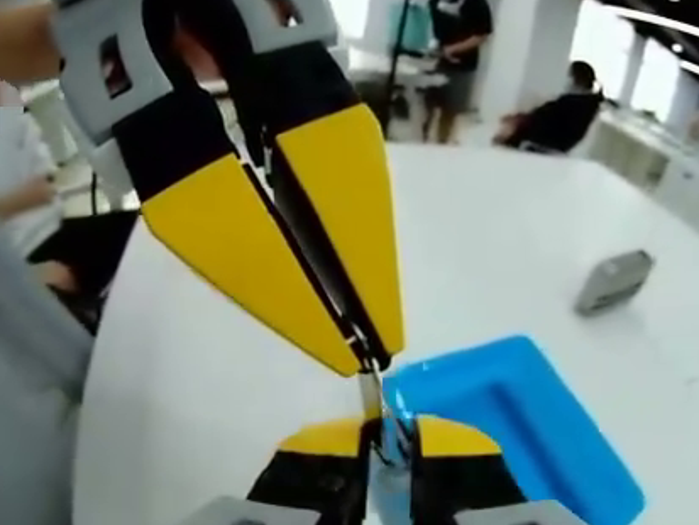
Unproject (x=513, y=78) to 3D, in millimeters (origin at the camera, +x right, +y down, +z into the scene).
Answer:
(1678, -1910, 3089)

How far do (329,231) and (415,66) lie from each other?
234.9 cm

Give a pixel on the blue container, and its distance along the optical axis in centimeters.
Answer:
(517, 424), 23.7 centimeters

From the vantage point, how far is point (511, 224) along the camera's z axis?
0.495m

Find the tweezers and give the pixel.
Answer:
(374,395)

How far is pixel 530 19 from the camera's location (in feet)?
8.571

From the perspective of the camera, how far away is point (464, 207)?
0.521 meters

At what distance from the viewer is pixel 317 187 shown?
70mm

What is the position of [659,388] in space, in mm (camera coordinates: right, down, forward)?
(318, 142, 254)

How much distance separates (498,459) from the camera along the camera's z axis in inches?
2.86

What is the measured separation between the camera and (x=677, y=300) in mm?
372

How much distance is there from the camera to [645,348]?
302mm

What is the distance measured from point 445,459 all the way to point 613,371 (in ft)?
1.050

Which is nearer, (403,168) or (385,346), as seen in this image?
(385,346)

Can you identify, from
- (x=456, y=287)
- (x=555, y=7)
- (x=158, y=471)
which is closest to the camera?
(x=158, y=471)

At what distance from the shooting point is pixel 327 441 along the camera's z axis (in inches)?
3.42

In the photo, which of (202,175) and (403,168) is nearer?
(202,175)

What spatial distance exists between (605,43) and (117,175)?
5.688 m
